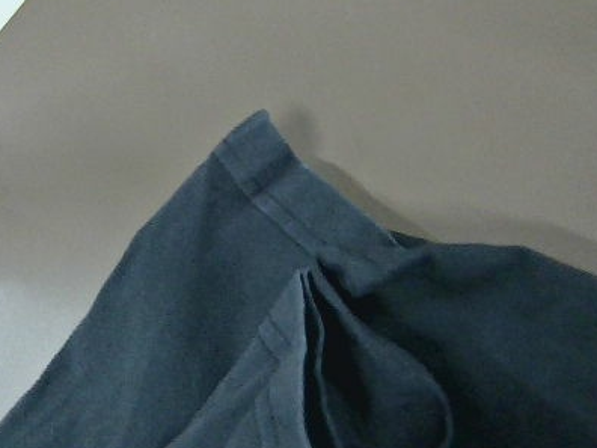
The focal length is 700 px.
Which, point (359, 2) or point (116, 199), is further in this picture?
point (116, 199)

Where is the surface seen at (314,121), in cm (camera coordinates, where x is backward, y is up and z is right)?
(-27.6, 4.1, 0.6)

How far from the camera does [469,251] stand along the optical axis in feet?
0.700

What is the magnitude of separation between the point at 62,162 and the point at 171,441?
0.173m

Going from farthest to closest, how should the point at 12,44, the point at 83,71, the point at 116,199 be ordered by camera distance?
the point at 12,44 → the point at 83,71 → the point at 116,199

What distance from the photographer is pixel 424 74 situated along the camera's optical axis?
0.260 meters

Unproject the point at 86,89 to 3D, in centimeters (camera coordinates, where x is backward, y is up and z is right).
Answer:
(-35.9, 7.1, -11.2)

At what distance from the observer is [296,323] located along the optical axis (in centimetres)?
22.2

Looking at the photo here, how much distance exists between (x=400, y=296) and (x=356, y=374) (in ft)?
0.095

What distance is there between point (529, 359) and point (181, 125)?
0.182 m

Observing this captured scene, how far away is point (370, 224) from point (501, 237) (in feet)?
0.136

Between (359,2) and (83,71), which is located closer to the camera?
(359,2)

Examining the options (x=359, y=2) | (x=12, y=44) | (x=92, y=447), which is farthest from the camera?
(x=12, y=44)

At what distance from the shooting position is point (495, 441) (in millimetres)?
193

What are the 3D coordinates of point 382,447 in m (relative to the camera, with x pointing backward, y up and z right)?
(-0.196, -0.061, 0.022)

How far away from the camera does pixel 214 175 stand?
0.890ft

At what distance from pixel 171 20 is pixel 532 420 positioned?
0.254 meters

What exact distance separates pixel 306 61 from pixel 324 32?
0.015 meters

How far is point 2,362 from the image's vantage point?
306 millimetres

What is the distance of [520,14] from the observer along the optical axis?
250 millimetres

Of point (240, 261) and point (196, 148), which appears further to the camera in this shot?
point (196, 148)

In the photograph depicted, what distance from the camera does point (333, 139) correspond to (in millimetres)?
268

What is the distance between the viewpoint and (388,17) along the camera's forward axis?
27.9 centimetres
